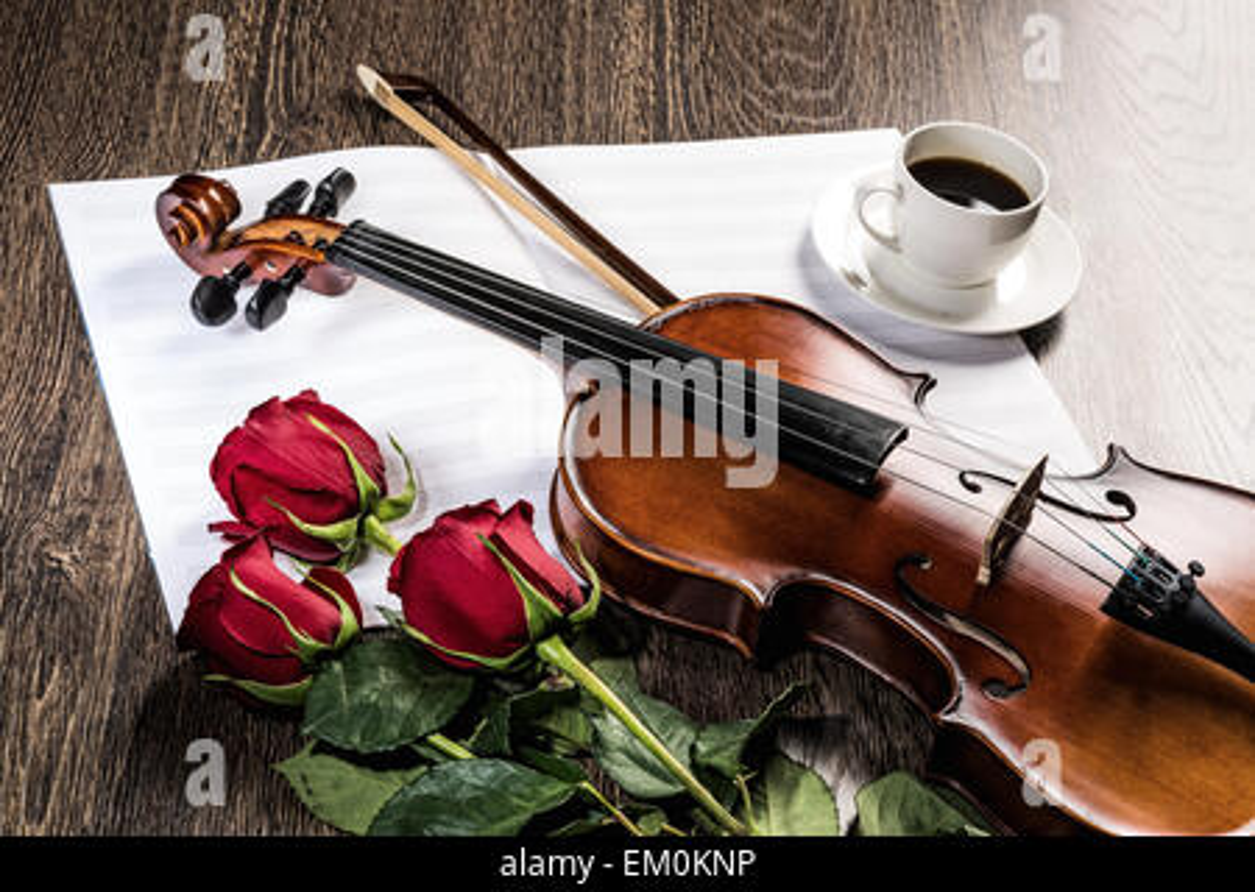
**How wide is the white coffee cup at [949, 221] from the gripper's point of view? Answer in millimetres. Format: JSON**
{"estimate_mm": 83}

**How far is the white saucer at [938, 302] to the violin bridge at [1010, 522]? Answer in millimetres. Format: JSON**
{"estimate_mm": 164}

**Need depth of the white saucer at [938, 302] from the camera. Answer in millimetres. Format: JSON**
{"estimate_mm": 858}

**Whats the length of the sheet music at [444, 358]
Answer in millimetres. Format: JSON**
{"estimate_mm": 423}

